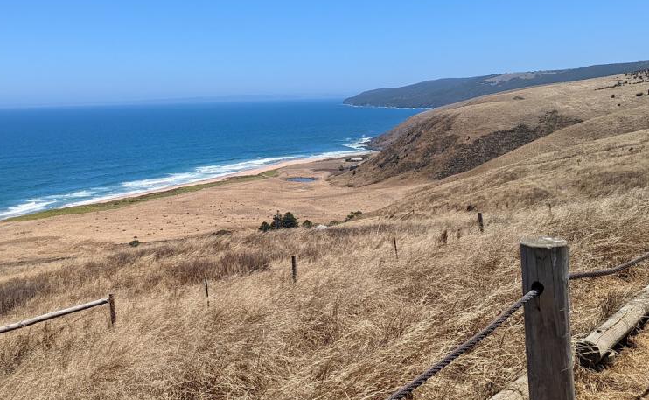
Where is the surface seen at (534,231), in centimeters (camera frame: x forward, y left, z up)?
(1159, -380, -57)

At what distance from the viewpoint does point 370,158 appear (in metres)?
75.2

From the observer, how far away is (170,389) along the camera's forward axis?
5.92m

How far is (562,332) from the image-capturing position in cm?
324

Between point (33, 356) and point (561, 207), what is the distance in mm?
11303

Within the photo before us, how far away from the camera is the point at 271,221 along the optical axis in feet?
151

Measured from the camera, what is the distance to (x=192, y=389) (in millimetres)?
5951

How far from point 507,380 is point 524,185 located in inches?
910

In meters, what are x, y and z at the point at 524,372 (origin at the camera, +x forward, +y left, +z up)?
(5.42, -1.68, -1.47)

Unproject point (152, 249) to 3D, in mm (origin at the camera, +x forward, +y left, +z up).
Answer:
(24674, 7259, -2108)

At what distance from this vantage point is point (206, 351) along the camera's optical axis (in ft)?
22.4

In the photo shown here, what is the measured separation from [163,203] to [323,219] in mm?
19356

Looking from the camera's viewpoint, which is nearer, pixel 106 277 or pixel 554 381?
pixel 554 381

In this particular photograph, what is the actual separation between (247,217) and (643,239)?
4176 cm

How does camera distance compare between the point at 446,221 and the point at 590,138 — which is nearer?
the point at 446,221

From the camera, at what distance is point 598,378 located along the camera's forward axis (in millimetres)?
5513

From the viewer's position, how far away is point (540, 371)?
3.32m

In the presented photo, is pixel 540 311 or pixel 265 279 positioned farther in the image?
pixel 265 279

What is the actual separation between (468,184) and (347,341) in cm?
3072

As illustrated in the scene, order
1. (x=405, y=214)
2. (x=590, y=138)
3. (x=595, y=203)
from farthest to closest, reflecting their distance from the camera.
(x=590, y=138), (x=405, y=214), (x=595, y=203)

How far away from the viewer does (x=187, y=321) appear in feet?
28.0

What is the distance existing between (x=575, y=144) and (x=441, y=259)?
3757 centimetres

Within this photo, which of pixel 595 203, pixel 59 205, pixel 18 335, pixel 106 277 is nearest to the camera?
pixel 18 335
